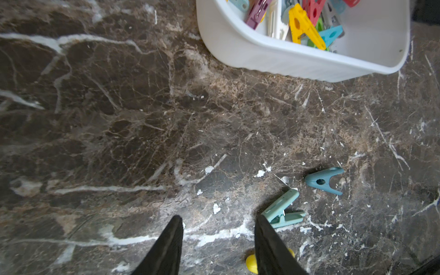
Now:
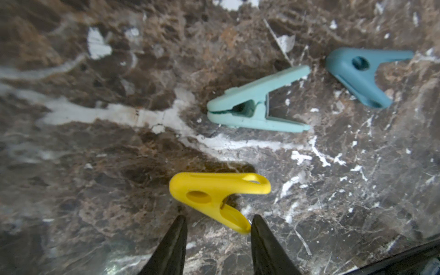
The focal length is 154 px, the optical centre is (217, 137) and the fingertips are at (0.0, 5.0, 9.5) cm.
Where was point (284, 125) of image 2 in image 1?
[294, 220]
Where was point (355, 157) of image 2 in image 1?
[336, 220]
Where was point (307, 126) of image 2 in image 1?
[304, 213]
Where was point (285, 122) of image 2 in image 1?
[294, 219]
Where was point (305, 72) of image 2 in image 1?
[297, 195]
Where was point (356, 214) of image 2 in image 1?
[351, 257]
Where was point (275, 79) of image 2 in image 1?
[285, 203]
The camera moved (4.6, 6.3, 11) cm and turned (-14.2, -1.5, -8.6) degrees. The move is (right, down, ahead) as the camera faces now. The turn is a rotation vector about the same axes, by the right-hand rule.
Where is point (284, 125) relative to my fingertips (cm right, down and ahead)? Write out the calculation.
Match in image 1: (294, 220)
Lens distortion: small, but non-square pixels can throw off triangulation
Depth by eye ≈ 8.5 cm
Right of the camera = (x − centre x) × depth / focal length = (284 − 217) × 8.5 / 154 = 3.7 cm
Down from the camera = (y − centre y) × depth / focal length = (125 − 137) × 8.5 / 154 = -0.7 cm
Offset = (right, down, depth) − fingertips = (3.7, -0.7, 8.5) − (0.0, 5.0, 9.5) = (3.7, -5.7, -1.0) cm
Between the fingers? no
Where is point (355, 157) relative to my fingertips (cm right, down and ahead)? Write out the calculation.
Match in image 1: (336, 220)
Lens distortion: small, but non-square pixels can throw off triangulation
Depth by eye ≈ 13.3 cm
Right of the camera = (x − centre x) × depth / focal length = (355 − 217) × 13.3 / 154 = 11.9 cm
Down from the camera = (y − centre y) × depth / focal length = (157 − 137) × 13.3 / 154 = 1.7 cm
Offset = (right, down, depth) − fingertips = (11.9, 1.7, 13.3) − (0.0, 5.0, 9.5) = (11.9, -3.3, 3.8) cm
Between the fingers? no
